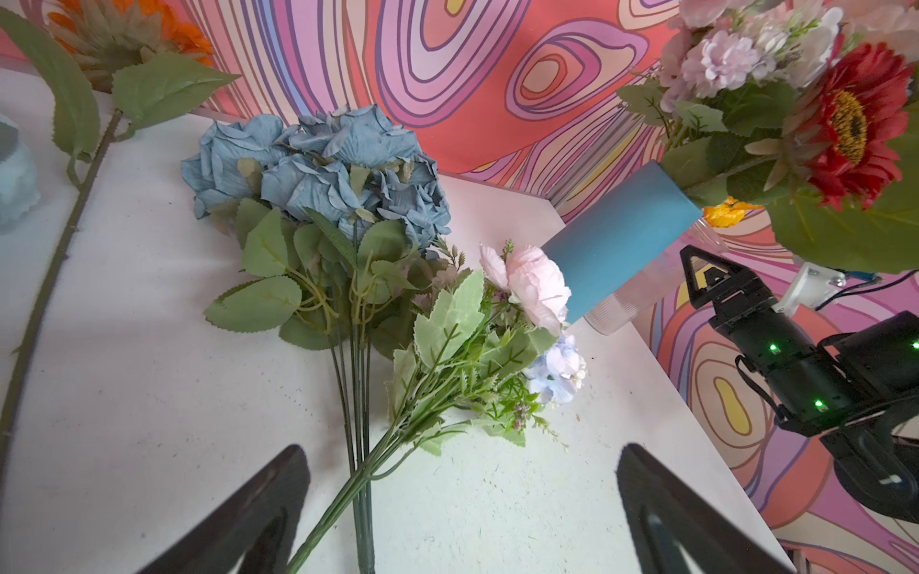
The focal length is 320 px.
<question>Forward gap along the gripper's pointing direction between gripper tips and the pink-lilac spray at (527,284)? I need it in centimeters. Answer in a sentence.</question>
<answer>I'd say 11.6 cm.</answer>
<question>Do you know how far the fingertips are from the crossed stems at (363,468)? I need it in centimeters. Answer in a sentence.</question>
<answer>The gap is 12.1 cm.</answer>
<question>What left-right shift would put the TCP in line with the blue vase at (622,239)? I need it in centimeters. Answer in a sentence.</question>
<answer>It comes to 16.4 cm to the right.</answer>
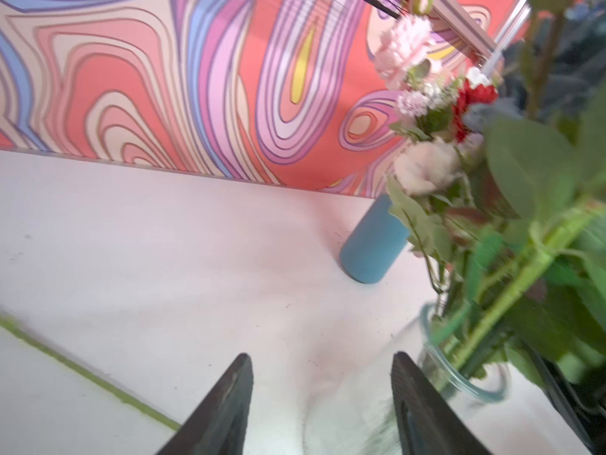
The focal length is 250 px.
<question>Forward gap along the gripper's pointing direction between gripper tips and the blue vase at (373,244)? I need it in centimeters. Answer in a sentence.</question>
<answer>I'd say 31.8 cm.</answer>
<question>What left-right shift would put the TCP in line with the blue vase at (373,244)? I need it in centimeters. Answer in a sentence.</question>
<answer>It comes to 9.4 cm to the right.</answer>
